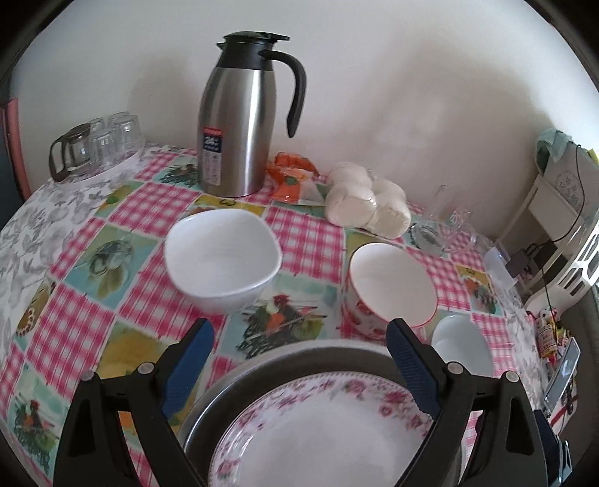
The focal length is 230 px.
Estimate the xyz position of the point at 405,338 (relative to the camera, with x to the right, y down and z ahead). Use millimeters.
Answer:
(45, 35, 86)

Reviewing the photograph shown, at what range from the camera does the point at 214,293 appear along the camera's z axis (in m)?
0.175

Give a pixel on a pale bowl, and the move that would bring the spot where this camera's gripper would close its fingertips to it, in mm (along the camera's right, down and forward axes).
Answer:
[462, 344], offset (208, 75, 91)

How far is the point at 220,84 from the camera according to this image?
0.245 m

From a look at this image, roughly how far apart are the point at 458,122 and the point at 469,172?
14.3 centimetres

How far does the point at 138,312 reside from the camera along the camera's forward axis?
0.662 feet

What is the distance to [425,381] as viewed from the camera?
6.7 cm

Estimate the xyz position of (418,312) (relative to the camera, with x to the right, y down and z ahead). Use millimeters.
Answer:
(133, 61, 226)

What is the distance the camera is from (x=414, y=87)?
349 millimetres

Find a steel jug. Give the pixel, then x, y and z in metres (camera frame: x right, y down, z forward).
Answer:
(235, 127), at (-0.091, -0.189, 0.286)

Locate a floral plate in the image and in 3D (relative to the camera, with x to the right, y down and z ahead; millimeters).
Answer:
[318, 430], at (17, 141, 149)

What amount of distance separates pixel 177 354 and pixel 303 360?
10.8 cm

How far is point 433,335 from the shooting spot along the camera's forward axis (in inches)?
7.90

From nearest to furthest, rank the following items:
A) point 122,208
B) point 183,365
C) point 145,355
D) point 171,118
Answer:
point 183,365
point 145,355
point 122,208
point 171,118

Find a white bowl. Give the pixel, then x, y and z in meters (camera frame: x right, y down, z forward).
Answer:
[222, 258], at (-0.094, 0.001, 0.276)

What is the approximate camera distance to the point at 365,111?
41.3 centimetres

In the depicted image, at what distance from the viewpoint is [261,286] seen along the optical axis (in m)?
0.200

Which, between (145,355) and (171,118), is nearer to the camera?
(145,355)

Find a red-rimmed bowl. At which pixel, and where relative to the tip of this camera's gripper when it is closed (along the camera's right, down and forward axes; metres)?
[393, 284], offset (0.120, -0.001, 0.141)

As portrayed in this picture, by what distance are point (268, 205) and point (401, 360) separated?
328 millimetres

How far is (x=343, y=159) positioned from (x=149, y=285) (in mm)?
472

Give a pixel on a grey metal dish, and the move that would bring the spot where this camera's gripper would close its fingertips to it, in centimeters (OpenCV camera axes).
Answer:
[318, 352], offset (1.6, 3.9, 3.7)

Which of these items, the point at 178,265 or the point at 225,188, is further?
the point at 225,188
